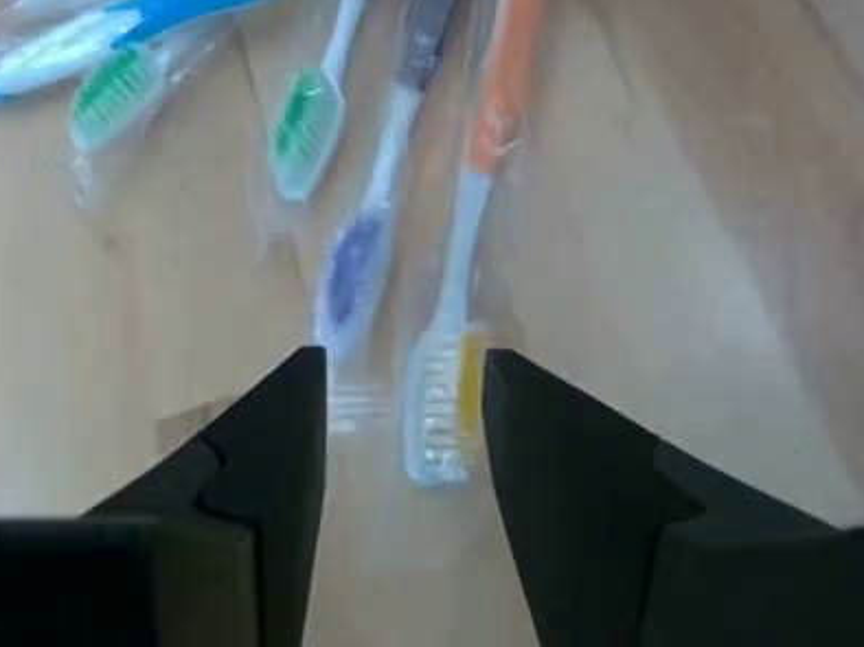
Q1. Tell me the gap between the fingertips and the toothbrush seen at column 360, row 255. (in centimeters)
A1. 4.6 centimeters

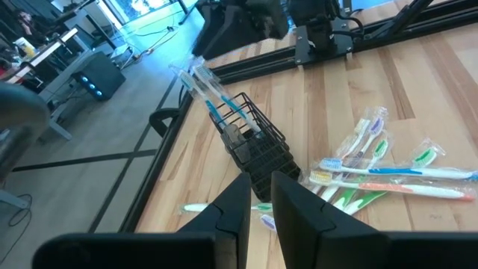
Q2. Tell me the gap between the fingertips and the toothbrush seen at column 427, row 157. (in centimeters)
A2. 31.1 centimeters

